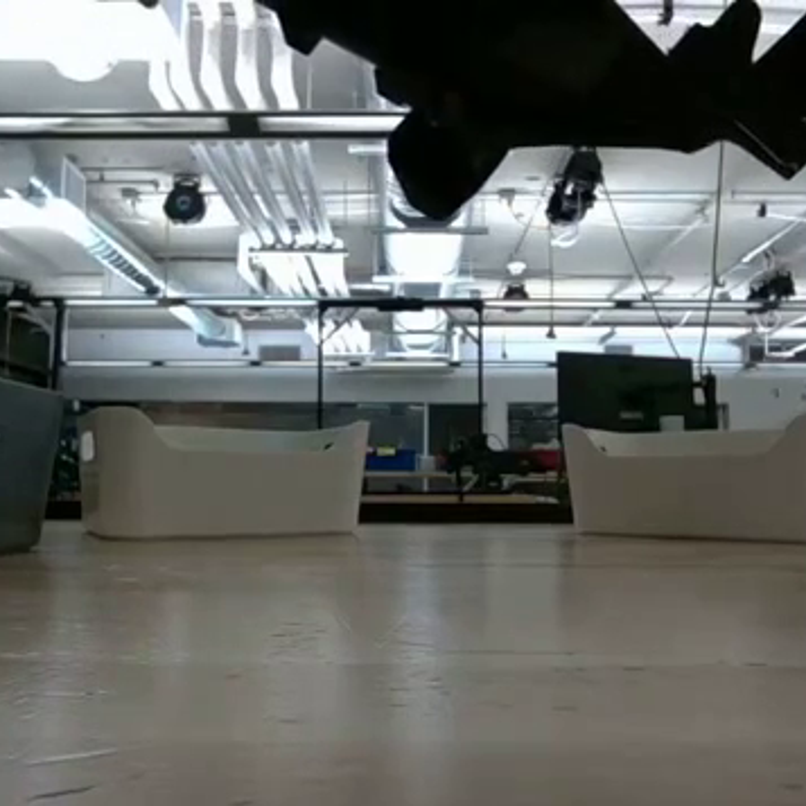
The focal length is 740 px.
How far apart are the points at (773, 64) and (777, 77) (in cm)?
0.5
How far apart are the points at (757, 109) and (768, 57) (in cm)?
1.6
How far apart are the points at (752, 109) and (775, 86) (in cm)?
1.0
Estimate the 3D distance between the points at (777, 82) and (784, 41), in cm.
1.4
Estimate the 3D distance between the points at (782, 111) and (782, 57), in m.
0.018
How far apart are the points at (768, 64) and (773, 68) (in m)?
0.002
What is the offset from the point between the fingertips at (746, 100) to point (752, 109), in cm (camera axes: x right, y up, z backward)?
0.2, -0.3, 0.0
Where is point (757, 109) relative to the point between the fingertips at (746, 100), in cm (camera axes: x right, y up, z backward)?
0.4, -0.3, 0.0
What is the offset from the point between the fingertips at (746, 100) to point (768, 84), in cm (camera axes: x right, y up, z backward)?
0.4, 0.2, 0.7
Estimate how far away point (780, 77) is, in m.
0.244
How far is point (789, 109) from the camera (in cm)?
25.5
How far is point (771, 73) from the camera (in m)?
0.246
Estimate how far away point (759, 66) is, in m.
0.247
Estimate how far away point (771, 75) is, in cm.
24.6
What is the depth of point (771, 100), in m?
0.246
